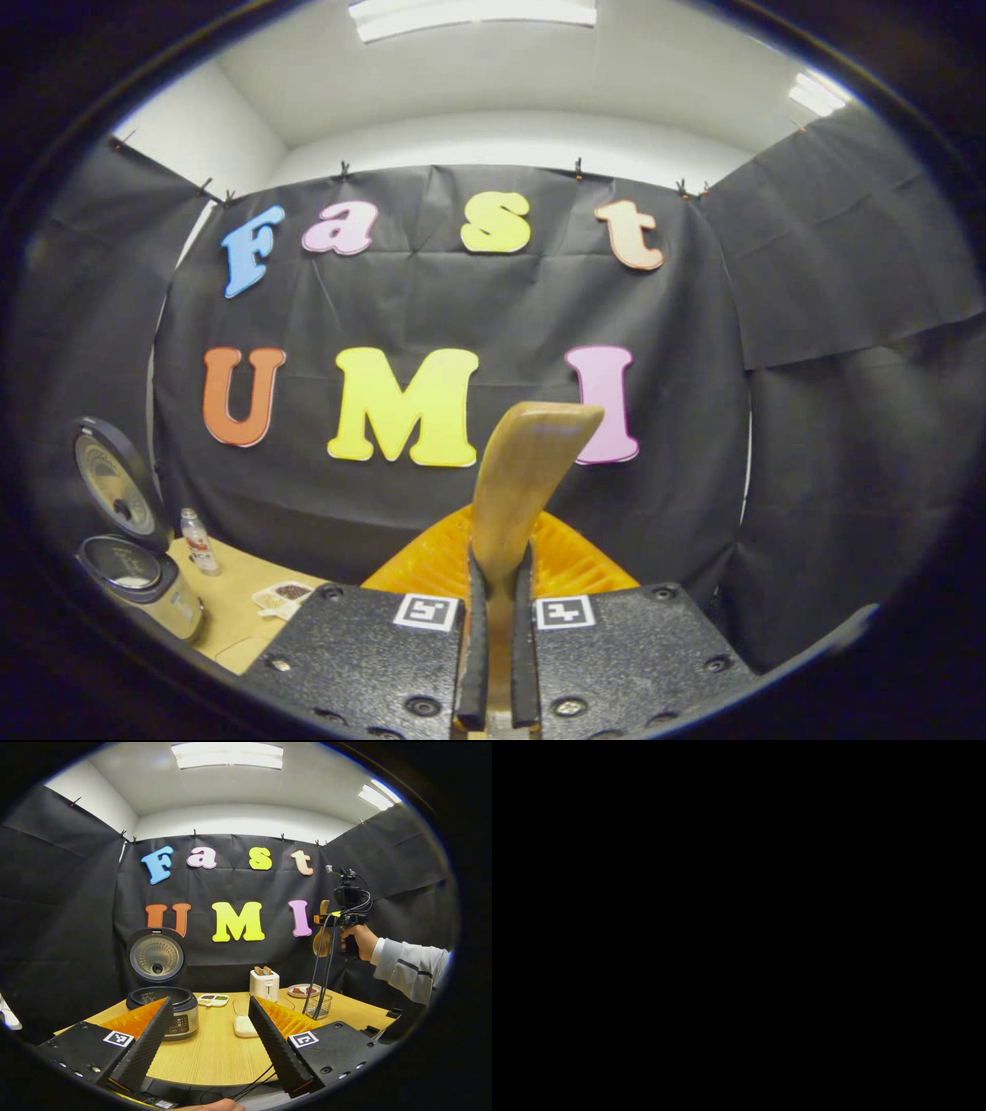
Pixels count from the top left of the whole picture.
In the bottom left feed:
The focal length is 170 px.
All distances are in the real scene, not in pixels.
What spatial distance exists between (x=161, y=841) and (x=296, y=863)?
1.090 meters

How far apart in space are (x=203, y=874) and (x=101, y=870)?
71.9 centimetres

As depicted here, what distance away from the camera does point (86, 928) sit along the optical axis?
582mm

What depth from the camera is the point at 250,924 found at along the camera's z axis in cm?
103.2

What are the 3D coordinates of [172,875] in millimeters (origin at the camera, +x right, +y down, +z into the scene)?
(-488, -404, 991)

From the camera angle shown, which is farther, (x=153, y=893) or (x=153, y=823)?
(x=153, y=823)

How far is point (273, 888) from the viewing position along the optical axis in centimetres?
111.0

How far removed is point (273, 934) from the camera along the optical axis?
3.432 ft

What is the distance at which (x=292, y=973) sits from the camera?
1.012m

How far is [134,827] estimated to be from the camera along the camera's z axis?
1338 mm

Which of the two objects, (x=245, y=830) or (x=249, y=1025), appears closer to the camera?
(x=249, y=1025)

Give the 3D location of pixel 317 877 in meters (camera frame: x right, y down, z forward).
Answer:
(0.571, -0.428, 1.151)

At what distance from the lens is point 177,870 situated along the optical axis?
3.296 feet

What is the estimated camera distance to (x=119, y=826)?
108.6cm

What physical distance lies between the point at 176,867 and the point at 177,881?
13.1 centimetres

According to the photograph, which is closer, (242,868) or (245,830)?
(242,868)

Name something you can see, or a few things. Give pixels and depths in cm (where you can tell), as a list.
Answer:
- rice cooker (184,1021): 33.2 cm
- wire chopstick holder (318,1006)
- toaster (264,985): 66.6 cm

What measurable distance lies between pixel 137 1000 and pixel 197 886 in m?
0.858
